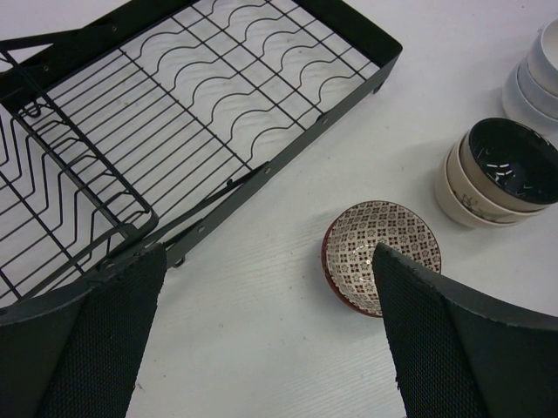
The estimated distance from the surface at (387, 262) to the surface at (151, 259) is 3.5 inches.
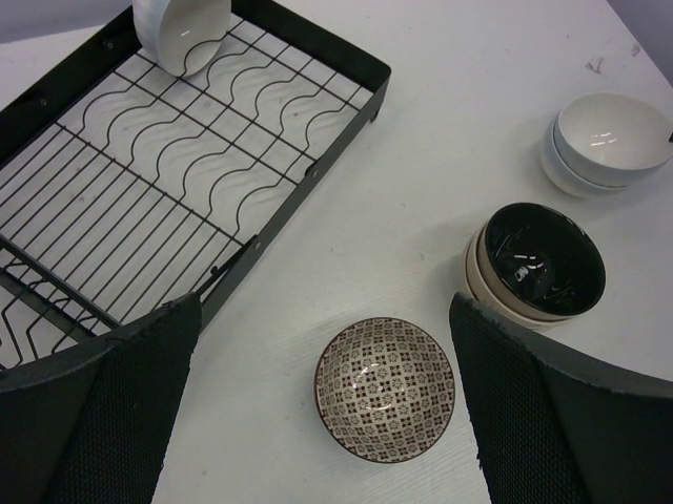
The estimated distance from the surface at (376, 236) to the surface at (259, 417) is 8.9 inches.
